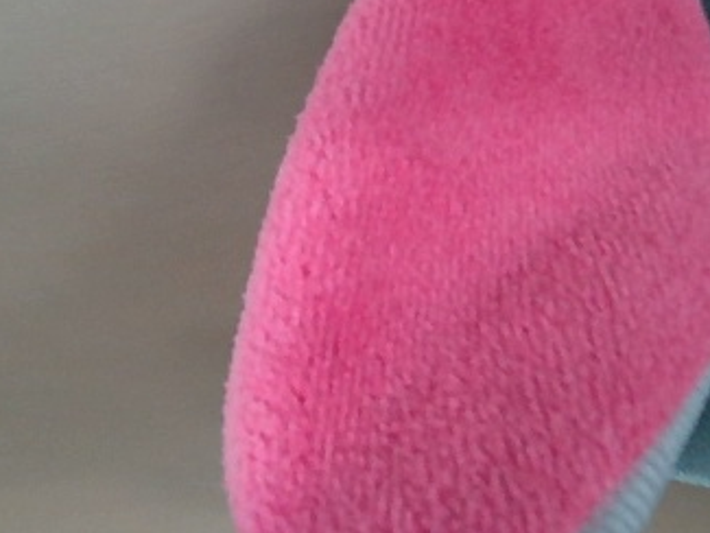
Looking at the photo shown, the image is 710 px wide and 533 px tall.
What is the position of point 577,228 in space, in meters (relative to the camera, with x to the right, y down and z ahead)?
(0.033, -0.006, 0.125)

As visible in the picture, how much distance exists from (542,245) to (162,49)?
11.4 cm

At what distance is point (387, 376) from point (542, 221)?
0.03 metres

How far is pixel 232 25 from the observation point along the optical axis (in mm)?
193

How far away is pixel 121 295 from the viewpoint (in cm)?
22.6

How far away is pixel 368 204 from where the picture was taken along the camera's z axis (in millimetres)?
128

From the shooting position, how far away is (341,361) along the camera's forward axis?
119mm

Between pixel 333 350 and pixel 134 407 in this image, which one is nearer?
pixel 333 350

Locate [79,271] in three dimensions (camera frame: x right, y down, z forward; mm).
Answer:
(-72, 1, 223)

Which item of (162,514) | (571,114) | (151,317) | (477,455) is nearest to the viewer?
(477,455)

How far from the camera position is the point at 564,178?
5.09 inches

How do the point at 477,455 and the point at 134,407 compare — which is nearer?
the point at 477,455

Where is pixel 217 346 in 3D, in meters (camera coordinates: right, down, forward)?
(-0.037, 0.021, 0.229)

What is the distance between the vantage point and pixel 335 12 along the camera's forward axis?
0.19 m

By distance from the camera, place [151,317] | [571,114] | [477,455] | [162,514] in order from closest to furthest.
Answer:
[477,455] < [571,114] < [151,317] < [162,514]

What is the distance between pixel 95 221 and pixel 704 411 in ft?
0.53

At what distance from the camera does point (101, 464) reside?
0.818 feet

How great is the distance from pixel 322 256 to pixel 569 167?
0.04 meters

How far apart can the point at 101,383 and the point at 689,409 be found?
0.17 m

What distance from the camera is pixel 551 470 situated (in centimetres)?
11.2

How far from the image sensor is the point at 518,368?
0.12 m

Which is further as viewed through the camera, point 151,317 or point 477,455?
point 151,317

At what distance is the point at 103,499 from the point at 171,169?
10.7 cm
